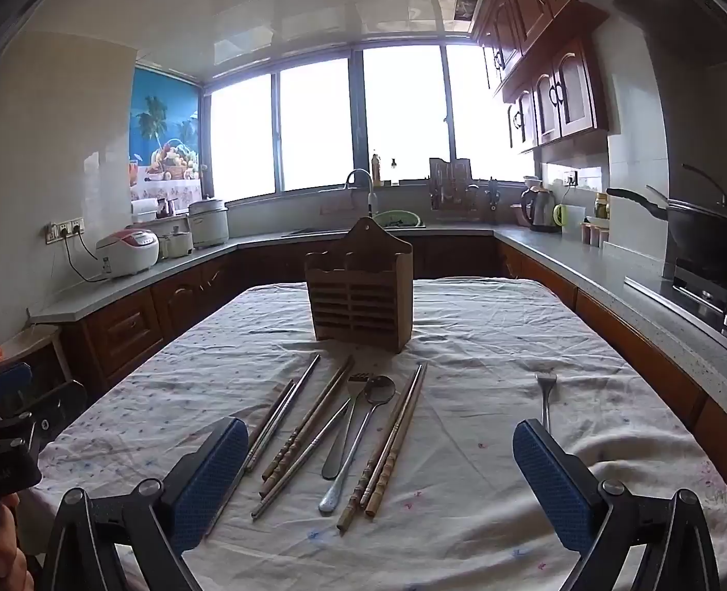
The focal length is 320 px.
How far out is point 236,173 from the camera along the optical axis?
239.6 cm

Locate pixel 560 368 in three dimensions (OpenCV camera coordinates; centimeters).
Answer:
(25.7, 9.1, 34.9)

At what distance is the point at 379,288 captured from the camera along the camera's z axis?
1.401ft

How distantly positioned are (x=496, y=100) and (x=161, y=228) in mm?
2359

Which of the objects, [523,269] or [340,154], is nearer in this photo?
[523,269]

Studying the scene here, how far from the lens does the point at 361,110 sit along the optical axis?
210.4 centimetres

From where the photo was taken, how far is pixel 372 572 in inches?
5.66

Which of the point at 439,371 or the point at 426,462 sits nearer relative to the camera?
the point at 426,462

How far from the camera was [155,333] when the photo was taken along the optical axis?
1.116 meters

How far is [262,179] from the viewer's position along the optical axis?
2.379m

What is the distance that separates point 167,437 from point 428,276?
4.807 ft

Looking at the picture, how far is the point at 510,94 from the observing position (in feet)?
5.078

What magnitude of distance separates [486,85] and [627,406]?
226.5cm

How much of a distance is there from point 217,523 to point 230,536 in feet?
0.059

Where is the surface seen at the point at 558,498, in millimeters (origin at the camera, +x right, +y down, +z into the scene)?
(54, 56, 63)

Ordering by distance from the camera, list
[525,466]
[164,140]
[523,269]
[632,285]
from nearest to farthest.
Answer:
[525,466], [632,285], [523,269], [164,140]

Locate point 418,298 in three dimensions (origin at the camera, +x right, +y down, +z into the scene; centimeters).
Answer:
(11.5, 0.5, 66.0)

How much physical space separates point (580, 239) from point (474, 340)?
3.750ft

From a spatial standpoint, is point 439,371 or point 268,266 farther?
point 268,266

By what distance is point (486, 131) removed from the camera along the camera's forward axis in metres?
1.994

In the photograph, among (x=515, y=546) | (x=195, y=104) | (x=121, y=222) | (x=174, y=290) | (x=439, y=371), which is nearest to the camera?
(x=515, y=546)

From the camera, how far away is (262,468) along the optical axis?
24.3 centimetres

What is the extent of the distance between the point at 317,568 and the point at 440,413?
198 millimetres
